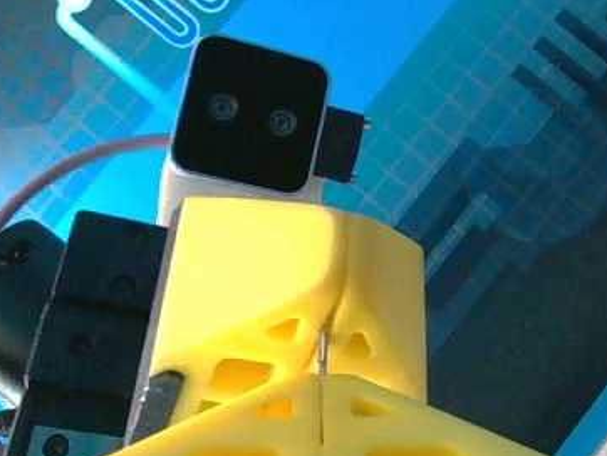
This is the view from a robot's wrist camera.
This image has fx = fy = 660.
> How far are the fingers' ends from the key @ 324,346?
1.2 centimeters
